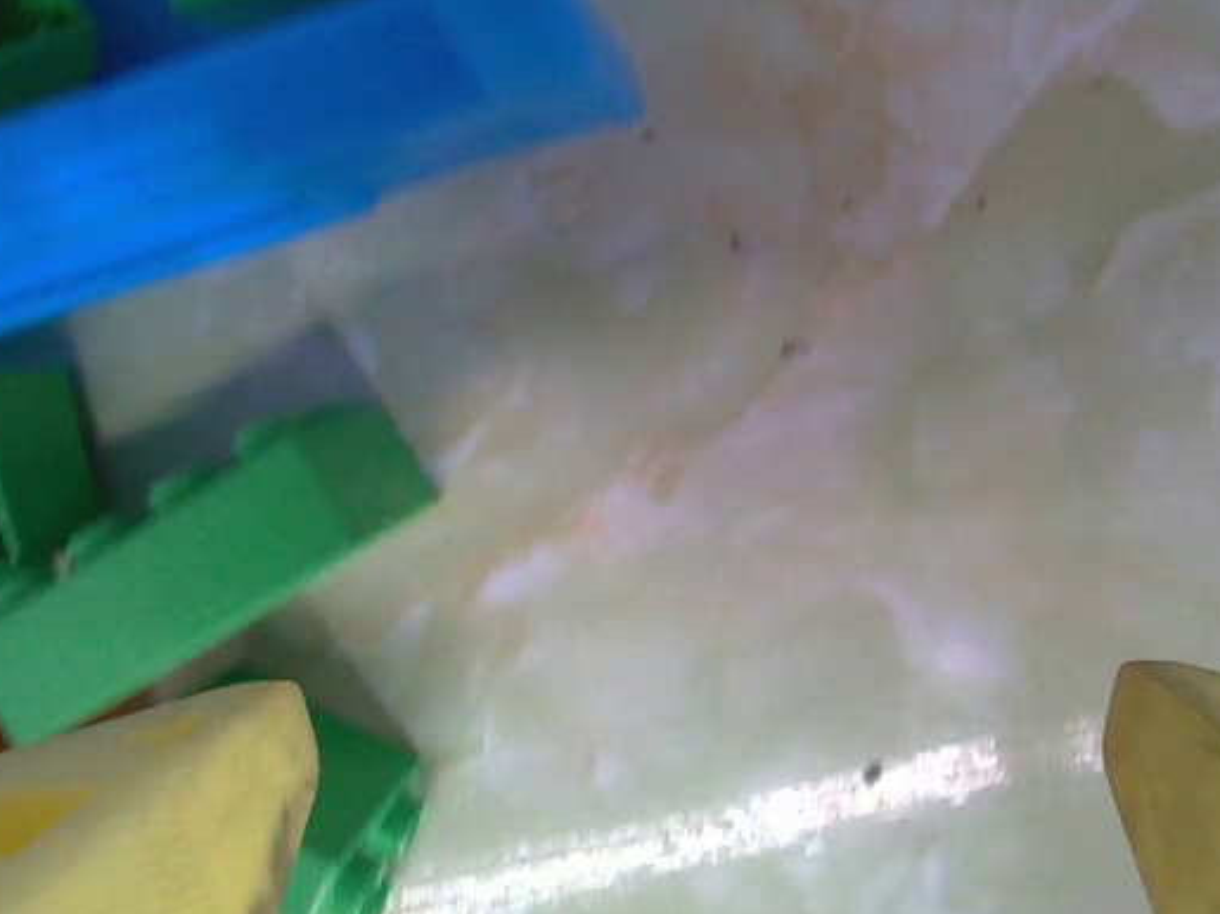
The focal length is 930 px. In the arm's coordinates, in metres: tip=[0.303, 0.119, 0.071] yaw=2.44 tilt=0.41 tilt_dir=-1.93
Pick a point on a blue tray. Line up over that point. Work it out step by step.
Blue tray: at (214, 143)
Where the gripper would land: (756, 558)
Error right in the image ~ -0.054 m
Error up in the image ~ 0.061 m
Image right, in the arm's axes = (cos(yaw), sin(yaw)) = (cos(2.44), sin(2.44)) = (-0.764, 0.645)
Image up, in the arm's axes = (-sin(yaw), cos(yaw)) = (-0.645, -0.764)
Move = error right * image right + error up * image up = -0.054 * (-0.764, 0.645) + 0.061 * (-0.645, -0.764) = (0.002, -0.081) m
Goal = tip + move = (0.303, 0.119) + (0.002, -0.081) = (0.305, 0.038) m
Length of the move = sqrt(0.002**2 + (-0.081)**2) = 0.081 m
Lined up already (within 0.02 m)? 0.081 >= 0.02, so no
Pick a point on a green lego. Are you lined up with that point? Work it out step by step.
Green lego: at (155, 590)
Where the gripper would land: (756, 558)
Error right in the image ~ -0.083 m
Error up in the image ~ 0.003 m
Image right, in the arm's axes = (cos(yaw), sin(yaw)) = (cos(2.44), sin(2.44)) = (-0.764, 0.645)
Image up, in the arm's axes = (-sin(yaw), cos(yaw)) = (-0.645, -0.764)
Move = error right * image right + error up * image up = -0.083 * (-0.764, 0.645) + 0.003 * (-0.645, -0.764) = (0.061, -0.056) m
Goal = tip + move = (0.303, 0.119) + (0.061, -0.056) = (0.364, 0.063) m
Length of the move = sqrt(0.061**2 + (-0.056)**2) = 0.083 m
Lined up (within 0.02 m)? 0.083 >= 0.02, so no
